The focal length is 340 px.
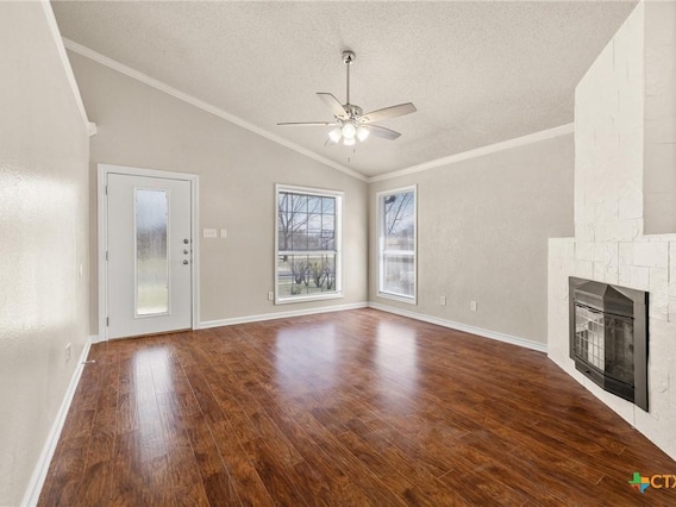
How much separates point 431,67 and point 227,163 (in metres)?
3.05

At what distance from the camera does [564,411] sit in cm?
225

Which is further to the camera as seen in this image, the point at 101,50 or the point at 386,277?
the point at 386,277

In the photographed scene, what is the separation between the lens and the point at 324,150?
5.34 metres

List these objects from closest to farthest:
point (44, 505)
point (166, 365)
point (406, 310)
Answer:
point (44, 505)
point (166, 365)
point (406, 310)

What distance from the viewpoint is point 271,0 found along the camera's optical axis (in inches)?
105

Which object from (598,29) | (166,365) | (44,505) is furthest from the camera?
(166,365)

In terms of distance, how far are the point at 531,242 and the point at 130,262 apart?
186 inches

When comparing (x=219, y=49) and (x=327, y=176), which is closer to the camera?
(x=219, y=49)

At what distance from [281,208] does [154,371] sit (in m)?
3.01

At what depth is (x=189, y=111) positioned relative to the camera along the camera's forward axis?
458cm

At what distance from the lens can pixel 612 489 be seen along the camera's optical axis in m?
1.52

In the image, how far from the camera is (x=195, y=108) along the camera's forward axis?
462 cm

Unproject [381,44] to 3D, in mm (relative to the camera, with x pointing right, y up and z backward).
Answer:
(368, 1750, -2801)

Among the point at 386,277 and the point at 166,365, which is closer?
the point at 166,365

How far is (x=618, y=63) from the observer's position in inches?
84.9

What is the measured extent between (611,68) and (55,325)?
4036 mm

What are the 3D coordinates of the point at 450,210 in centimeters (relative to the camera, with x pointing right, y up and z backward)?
(157, 60, -461)

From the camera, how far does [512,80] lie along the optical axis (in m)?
2.89

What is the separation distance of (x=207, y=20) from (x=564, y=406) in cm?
428

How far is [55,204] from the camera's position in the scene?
226cm

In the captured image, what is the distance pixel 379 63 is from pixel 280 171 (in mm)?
2575

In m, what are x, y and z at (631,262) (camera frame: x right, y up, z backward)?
(1.84, -0.06, -2.04)
